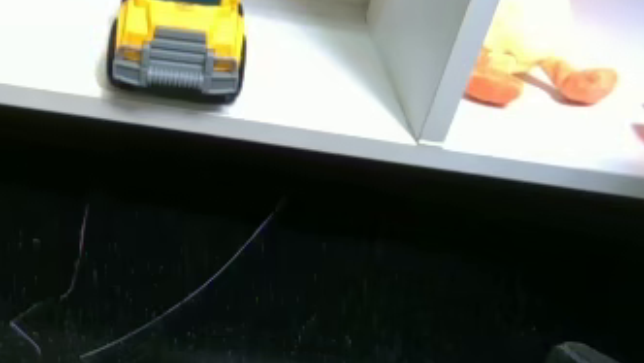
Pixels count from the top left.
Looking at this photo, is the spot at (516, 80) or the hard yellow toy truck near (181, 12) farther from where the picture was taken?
spot at (516, 80)
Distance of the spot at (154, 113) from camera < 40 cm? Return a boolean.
True
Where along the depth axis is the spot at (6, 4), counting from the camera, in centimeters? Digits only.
34.1
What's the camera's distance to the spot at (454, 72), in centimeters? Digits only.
29.5
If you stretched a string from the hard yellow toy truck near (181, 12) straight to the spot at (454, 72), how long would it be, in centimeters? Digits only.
12.4
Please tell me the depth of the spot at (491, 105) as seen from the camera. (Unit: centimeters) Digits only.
36.3
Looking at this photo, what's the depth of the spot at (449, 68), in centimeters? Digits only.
29.3
